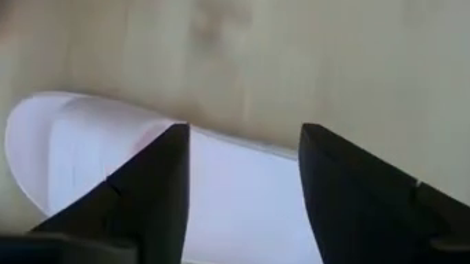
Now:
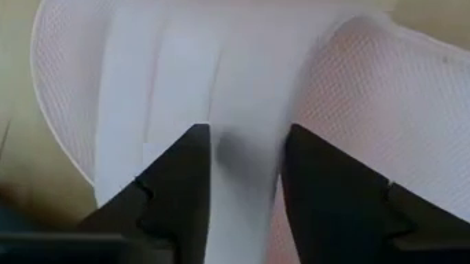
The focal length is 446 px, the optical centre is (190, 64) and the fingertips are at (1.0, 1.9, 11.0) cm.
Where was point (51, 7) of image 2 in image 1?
[15, 120]
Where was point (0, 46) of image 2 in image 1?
out of view
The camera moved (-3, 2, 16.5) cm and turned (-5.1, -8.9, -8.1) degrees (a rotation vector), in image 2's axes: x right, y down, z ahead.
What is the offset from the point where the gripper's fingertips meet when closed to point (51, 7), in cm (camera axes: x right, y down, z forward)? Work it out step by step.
Match in image 1: (15, 120)
Lens distortion: small
Corrected for the turn = (15, 120) rotated by (5.1, 8.9, 8.1) degrees = (88, 59)
Parallax in y = 59 - 7 = 52 px
Pixels from centre = 59 - 64 = -5 px
Depth = (focal length * move down - pixels from centre * move ahead) / parallax = (446 * 2 - (-5) * 16.5) / 52 = (892 - (-82.5)) / 52 = 974.5 / 52 = 18.7 cm
Right of the camera = (x - centre x) * depth / focal length = (51 - 190) * 18.7 / 446 = -5.8 cm
Down from the camera = (y - centre y) * depth / focal length = (7 - 64) * 18.7 / 446 = -2.4 cm
From the fingertips = (right, down, depth) - fingertips = (-5.8, -2.4, 18.7) - (1.0, 1.9, 11.0) = (-6.8, -4.3, 7.7) cm
Would closing now pinch that exact spot? no
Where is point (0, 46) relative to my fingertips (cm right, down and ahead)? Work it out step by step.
Match in image 1: out of view, so can't triangulate
Depth: about 22.1 cm
Right of the camera = (x - centre x) * depth / focal length = (0 - 190) * 22.1 / 446 = -9.4 cm
Down from the camera = (y - centre y) * depth / focal length = (46 - 64) * 22.1 / 446 = -0.9 cm
From the fingertips = (right, down, depth) - fingertips = (-9.4, -0.9, 22.1) - (1.0, 1.9, 11.0) = (-10.4, -2.8, 11.1) cm
Would closing now pinch that exact spot? no
